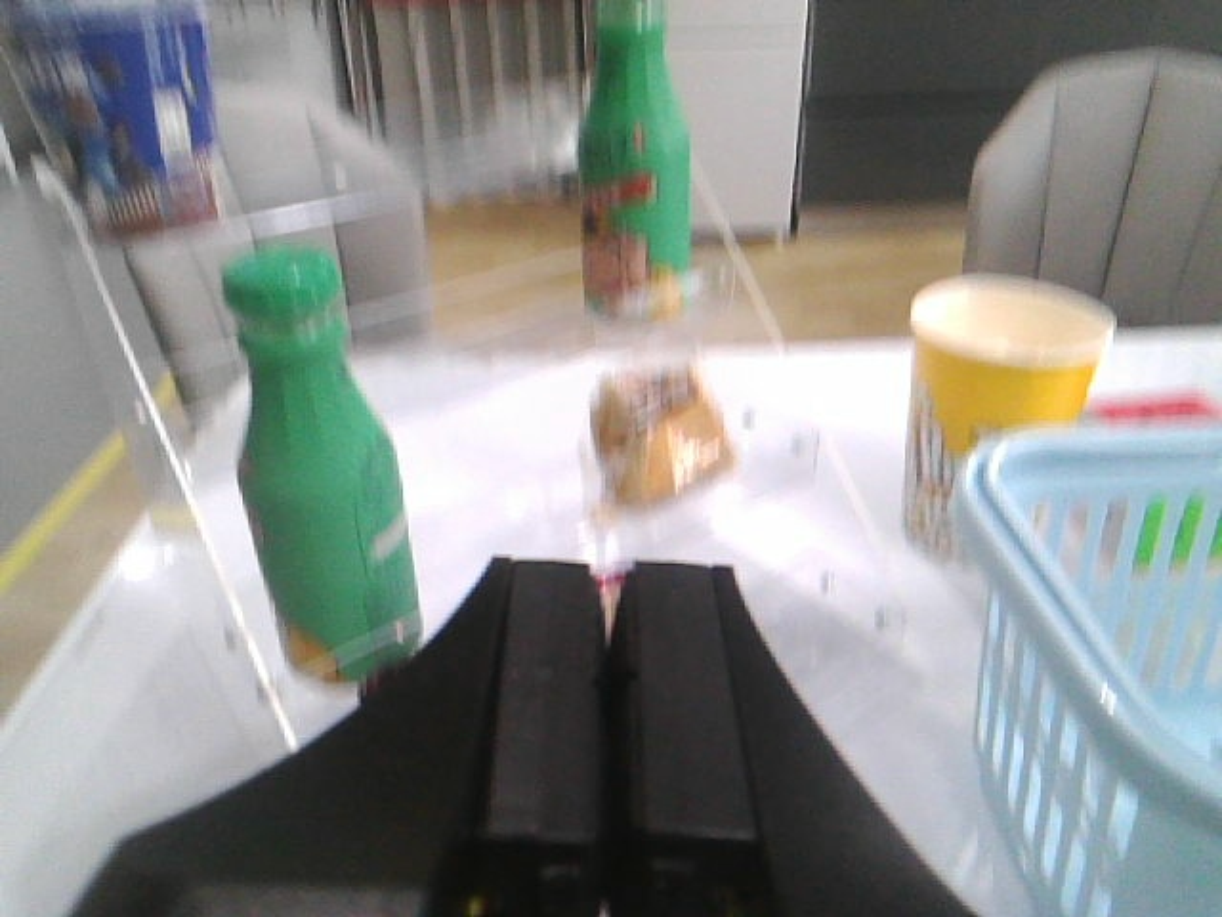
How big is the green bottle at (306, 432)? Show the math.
Actual size ≈ 19.1 cm
Opposite edges: (259, 250), (370, 673)
Size in the image = √((370 - 259)² + (673 - 250)²) = 437 px
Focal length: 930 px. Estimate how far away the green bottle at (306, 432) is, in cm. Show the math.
Depth = focal length · actual size / size in the image = 930 · 19.1 / 437 = 40.6 cm
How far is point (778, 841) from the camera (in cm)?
7.1
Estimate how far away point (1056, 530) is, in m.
0.466
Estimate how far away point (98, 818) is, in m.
0.503
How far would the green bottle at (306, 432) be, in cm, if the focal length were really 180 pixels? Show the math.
Depth = focal length · actual size / size in the image = 180 · 19.1 / 437 = 7.9 cm
